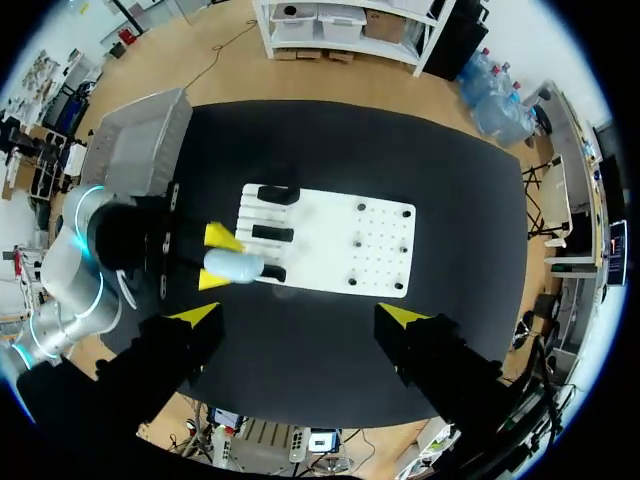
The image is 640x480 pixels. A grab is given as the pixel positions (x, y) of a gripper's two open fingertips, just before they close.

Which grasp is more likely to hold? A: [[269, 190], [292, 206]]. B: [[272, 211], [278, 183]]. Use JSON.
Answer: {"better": "B", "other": "too_narrow"}

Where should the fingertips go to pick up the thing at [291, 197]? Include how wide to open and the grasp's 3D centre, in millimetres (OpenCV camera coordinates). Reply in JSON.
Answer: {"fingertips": [[277, 212], [283, 184]], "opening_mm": 48, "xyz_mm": [-42, -56, 334]}

